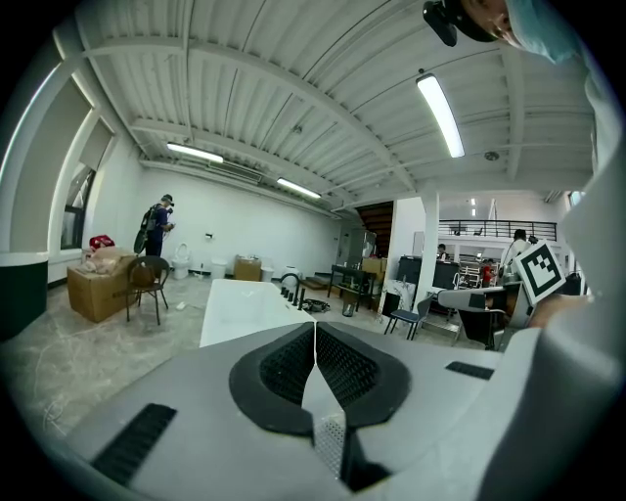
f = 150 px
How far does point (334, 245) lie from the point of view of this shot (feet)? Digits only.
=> 19.3
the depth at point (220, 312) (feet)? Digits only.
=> 4.6
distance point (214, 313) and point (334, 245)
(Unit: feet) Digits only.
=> 17.4
